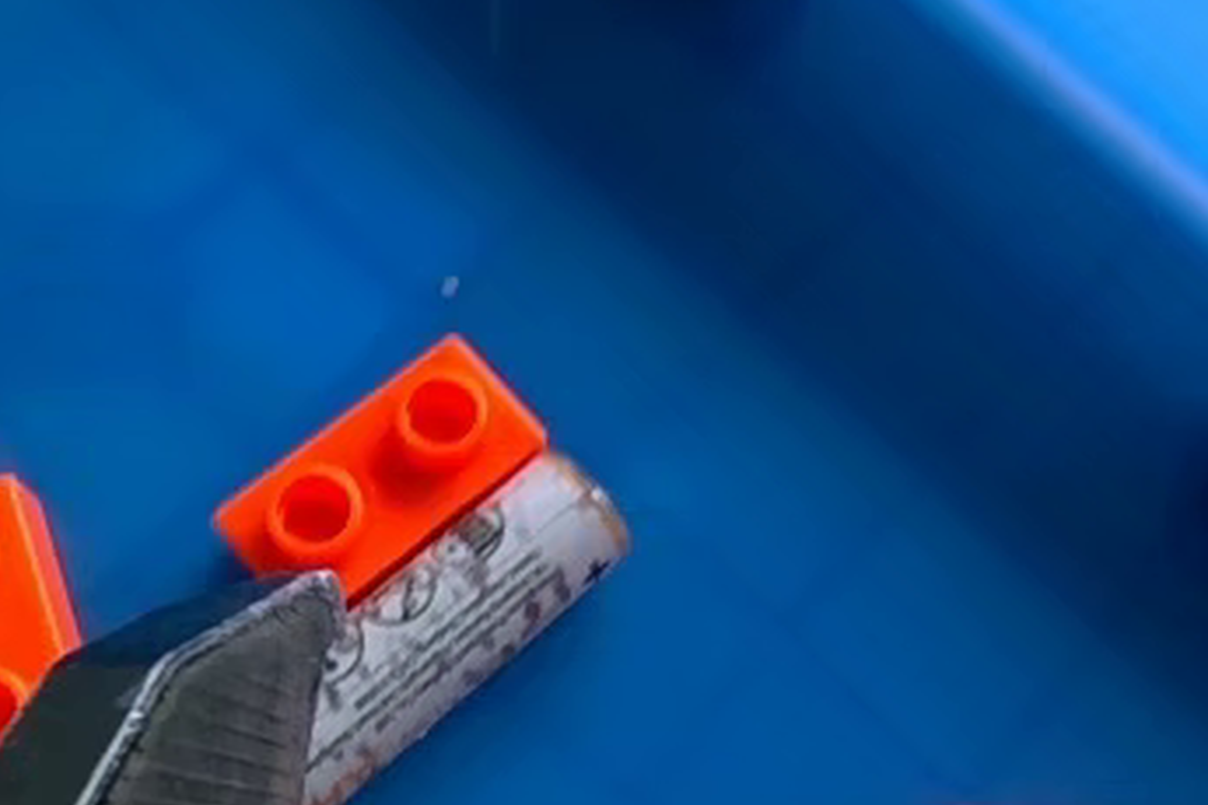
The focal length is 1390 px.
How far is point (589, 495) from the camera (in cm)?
14.8
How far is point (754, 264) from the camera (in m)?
0.174
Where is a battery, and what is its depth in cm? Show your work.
Position in the image: (512, 568)
Edges: (385, 585), (475, 688)
Size in pixels = √((475 - 385)² + (688 - 585)²) = 137 px
True size ≈ 1.4 cm
Depth = focal length · true size / size in pixels = 1390 · 1.4 / 137 = 14.2 cm
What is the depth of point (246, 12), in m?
0.174
